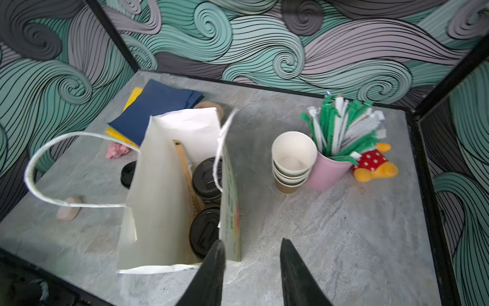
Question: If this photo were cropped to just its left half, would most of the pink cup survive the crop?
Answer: No.

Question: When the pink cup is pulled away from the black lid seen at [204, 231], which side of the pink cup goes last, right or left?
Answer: Left.

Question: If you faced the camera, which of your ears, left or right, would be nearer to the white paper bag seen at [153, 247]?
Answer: Right.

